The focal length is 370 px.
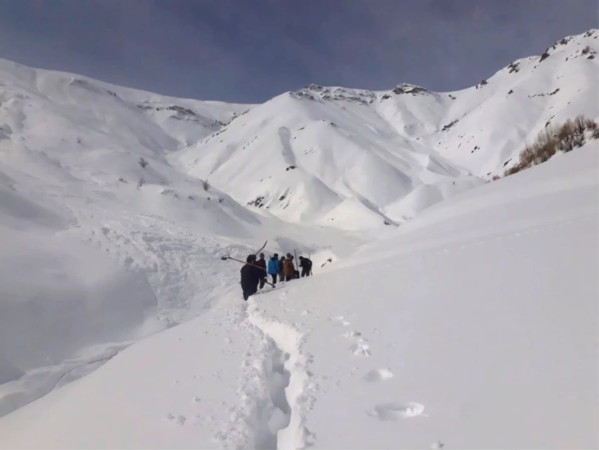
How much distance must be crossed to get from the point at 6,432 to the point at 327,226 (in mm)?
39621

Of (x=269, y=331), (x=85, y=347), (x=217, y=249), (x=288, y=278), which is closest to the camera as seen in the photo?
(x=269, y=331)

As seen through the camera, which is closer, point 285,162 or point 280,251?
point 280,251

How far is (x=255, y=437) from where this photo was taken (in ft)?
11.1

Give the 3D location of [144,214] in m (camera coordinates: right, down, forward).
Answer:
(-8.72, -0.57, 20.61)

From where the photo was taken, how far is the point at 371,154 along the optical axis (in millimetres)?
77812

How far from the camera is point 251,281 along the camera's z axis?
10.8 metres

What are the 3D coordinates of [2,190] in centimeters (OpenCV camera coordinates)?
(-1051, -123, 1301)

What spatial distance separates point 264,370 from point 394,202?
2416 inches

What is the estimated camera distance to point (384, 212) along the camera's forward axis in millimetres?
59594

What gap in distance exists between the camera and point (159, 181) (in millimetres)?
31281

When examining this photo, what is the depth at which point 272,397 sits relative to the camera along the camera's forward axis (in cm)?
420

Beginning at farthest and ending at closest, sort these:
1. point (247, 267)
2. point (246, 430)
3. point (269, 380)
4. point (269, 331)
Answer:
point (247, 267) > point (269, 331) > point (269, 380) > point (246, 430)

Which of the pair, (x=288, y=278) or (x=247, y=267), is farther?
(x=288, y=278)

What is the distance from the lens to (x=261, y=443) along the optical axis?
11.0ft

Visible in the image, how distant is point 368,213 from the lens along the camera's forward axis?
4578cm

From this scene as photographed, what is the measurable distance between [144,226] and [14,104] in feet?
194

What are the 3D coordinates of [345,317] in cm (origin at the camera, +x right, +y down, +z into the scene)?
(76, 152, 604)

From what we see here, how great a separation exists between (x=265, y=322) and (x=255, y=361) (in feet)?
6.59

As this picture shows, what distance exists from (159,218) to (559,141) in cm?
2187

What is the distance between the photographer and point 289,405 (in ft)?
13.1

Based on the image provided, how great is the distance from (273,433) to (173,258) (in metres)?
12.0
